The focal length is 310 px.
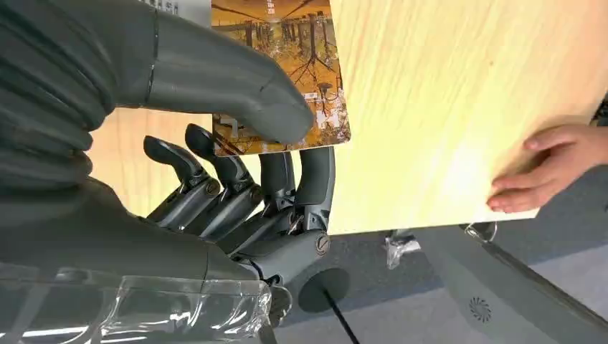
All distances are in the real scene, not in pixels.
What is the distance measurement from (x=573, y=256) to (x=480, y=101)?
11.183ft

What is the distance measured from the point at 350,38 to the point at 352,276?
1.456 metres

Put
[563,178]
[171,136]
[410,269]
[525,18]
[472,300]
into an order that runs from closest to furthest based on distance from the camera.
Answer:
[171,136], [525,18], [563,178], [472,300], [410,269]

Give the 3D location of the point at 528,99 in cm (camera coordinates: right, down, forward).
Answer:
(26.6, -9.0, 36.6)

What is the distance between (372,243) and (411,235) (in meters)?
0.221

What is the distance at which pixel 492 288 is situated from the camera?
44.60 inches

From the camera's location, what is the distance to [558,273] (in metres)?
2.779

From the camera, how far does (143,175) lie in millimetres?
224

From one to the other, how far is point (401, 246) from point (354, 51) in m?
1.475

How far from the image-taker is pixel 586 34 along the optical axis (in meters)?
0.355

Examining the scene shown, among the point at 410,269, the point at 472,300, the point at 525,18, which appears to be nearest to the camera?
the point at 525,18

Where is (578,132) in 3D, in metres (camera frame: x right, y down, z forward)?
(0.347, -0.053, 0.388)

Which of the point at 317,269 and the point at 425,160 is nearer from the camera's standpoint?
the point at 425,160

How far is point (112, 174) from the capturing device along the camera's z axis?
0.216 meters

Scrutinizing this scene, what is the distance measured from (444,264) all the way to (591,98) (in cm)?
104.8

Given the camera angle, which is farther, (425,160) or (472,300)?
(472,300)

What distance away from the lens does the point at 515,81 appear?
342mm

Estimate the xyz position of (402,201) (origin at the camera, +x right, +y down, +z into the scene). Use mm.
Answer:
(110, 30, 350)

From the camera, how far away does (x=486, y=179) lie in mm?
402

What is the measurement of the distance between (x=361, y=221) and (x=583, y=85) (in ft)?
1.149

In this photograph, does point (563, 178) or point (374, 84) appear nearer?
point (374, 84)

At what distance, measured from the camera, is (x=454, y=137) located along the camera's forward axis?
0.341 meters

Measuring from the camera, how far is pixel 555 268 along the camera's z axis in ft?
8.855
